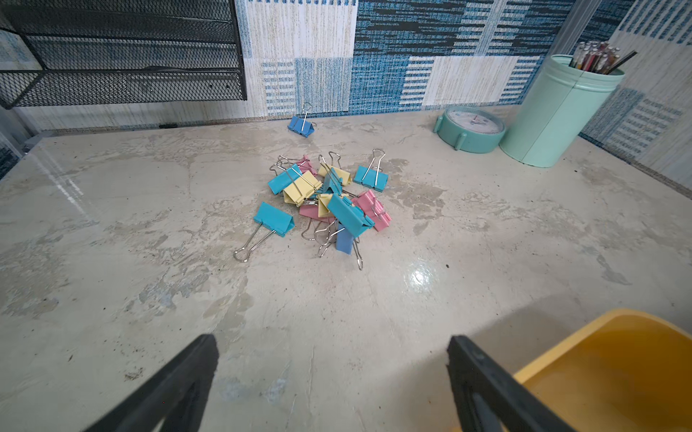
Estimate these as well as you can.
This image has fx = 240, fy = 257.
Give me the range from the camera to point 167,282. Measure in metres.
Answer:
The z-distance from the camera to point 167,282 is 0.261 m.
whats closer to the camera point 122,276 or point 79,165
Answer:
Looking at point 122,276 and point 79,165, the camera sits closer to point 122,276.
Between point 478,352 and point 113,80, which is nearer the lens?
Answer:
Between point 113,80 and point 478,352, the one more in the foreground is point 478,352.
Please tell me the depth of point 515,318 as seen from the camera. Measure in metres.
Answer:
The camera sees point 515,318 at a depth of 0.258 m.
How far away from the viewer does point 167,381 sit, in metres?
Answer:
As far as I can tell, point 167,381 is 0.069 m from the camera.
